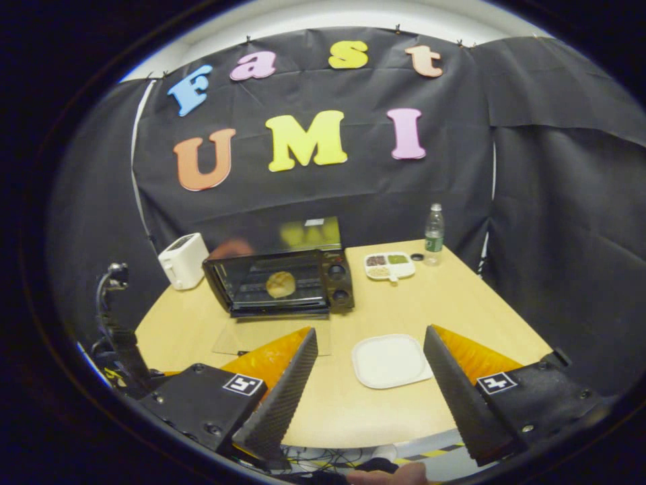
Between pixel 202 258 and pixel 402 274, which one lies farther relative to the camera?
pixel 202 258

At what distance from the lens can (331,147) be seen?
2.934ft

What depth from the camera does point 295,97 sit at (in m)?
0.795

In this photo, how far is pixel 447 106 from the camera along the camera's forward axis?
729mm

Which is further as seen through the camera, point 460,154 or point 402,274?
point 460,154

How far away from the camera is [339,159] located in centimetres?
91.1

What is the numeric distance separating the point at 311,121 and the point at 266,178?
36.3cm

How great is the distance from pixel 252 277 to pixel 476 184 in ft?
3.614

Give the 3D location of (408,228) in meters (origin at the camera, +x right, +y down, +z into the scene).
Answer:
(0.409, -0.082, 0.976)

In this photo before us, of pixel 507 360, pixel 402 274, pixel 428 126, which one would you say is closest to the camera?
pixel 507 360

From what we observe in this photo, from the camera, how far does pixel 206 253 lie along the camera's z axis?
33.08 inches

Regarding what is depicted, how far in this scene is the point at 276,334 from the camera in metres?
0.467

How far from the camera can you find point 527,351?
0.228 meters

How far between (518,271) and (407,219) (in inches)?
24.86

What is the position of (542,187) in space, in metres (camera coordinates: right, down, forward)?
(0.849, -0.270, 0.481)

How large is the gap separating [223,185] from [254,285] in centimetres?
58.8

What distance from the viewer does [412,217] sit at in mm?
959

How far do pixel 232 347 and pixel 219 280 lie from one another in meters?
0.189

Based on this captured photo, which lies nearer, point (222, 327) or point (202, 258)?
point (222, 327)

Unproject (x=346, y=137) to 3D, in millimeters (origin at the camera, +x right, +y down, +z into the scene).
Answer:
(82, -547, 871)

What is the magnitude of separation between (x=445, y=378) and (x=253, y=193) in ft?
3.286

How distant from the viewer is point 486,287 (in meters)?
0.465

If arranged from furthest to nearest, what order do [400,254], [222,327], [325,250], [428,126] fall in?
[428,126], [400,254], [222,327], [325,250]
